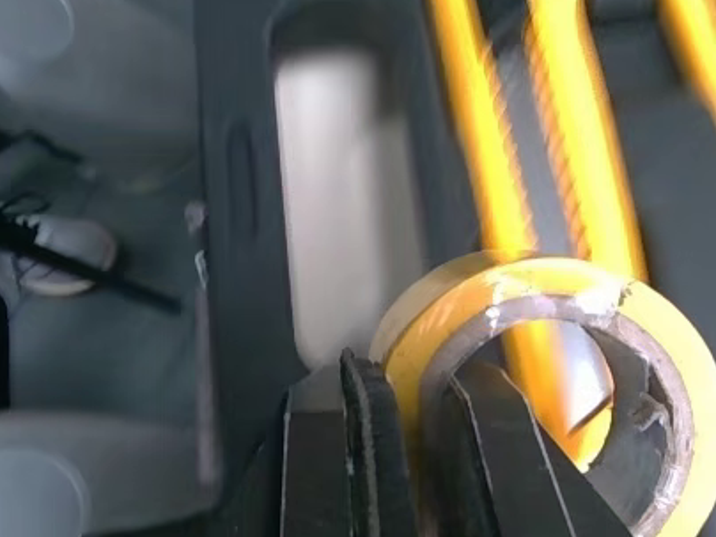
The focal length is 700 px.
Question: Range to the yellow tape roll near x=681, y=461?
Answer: 8.5 centimeters

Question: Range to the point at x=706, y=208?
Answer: 13.7 centimeters

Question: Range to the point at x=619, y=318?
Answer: 8.3 centimeters

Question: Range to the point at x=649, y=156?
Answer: 14.1 centimeters

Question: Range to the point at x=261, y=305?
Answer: 13.0 centimeters

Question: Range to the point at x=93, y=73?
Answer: 35.1 centimeters

